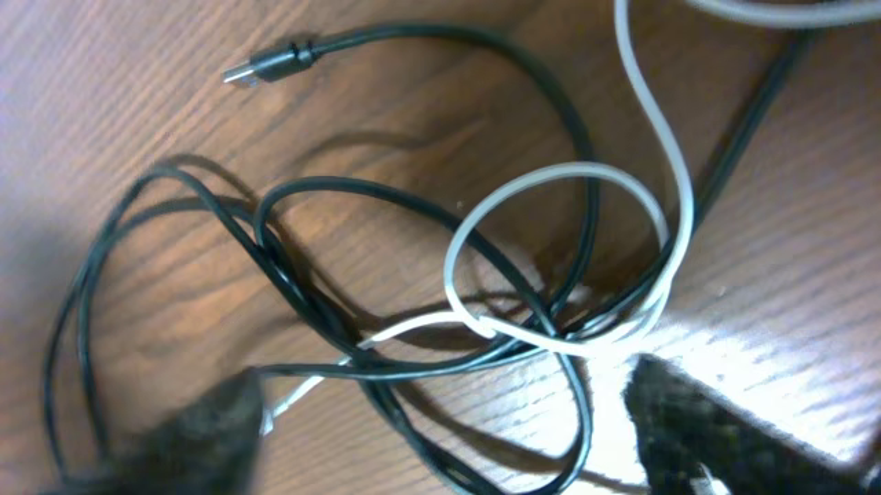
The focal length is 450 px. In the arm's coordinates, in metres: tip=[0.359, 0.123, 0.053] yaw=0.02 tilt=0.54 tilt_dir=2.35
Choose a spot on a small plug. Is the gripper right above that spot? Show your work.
Small plug: pixel (285, 61)
Going straight down, the gripper lands at: (503, 343)
Error right in the image: about -0.085 m
Error up in the image: about 0.102 m
Image right, in the arm's axes = (cos(yaw), sin(yaw)) = (cos(0.02), sin(0.02)) = (1.000, 0.020)
Image up, in the arm's axes = (-sin(yaw), cos(yaw)) = (-0.020, 1.000)
Move = error right * image right + error up * image up = -0.085 * (1.000, 0.020) + 0.102 * (-0.020, 1.000) = (-0.087, 0.100) m
Target = tip + move = (0.359, 0.123) + (-0.087, 0.100) = (0.272, 0.223) m
Length of the move = sqrt((-0.087)^2 + 0.100^2) = 0.133 m
Lined up (within 0.02 m)? 0.133 >= 0.02, so no
